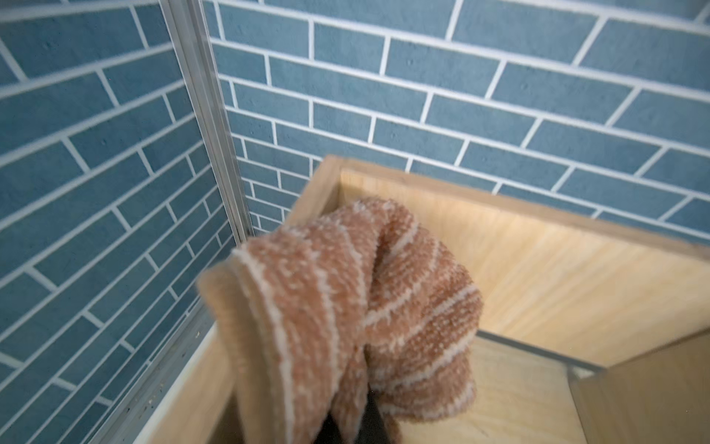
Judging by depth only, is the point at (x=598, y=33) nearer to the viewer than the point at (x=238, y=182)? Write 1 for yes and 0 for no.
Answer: 1
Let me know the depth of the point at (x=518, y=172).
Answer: 31.6cm
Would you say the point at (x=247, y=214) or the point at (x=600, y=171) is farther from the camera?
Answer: the point at (x=247, y=214)
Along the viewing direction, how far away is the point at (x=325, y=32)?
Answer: 28.7cm
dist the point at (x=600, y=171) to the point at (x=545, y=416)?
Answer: 27.1cm
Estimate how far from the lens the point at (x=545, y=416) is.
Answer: 16.2cm
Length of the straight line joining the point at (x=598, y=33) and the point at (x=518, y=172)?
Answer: 13.5cm
